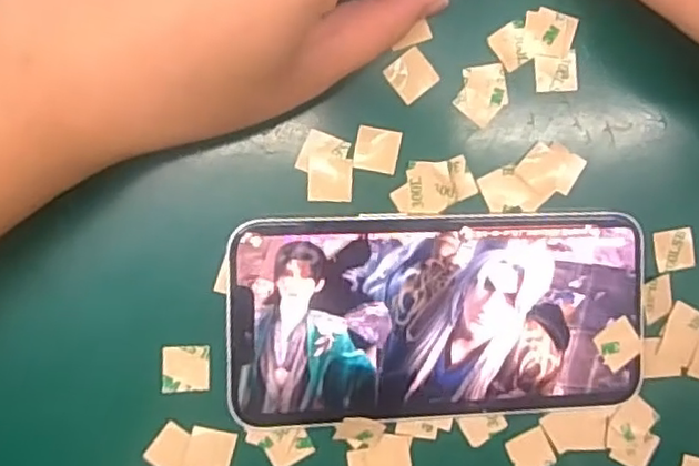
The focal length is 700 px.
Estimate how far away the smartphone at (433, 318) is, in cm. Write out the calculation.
Opposite edges: (227, 326), (641, 308)
Physical span parallel to the image plane ≈ 14.6 cm
Apparent span = √((641 - 227)² + (326 - 308)²) = 414 px
Distance from the camera = focal length × physical span / apparent span = 700 × 14.6 / 414 = 24.7 cm
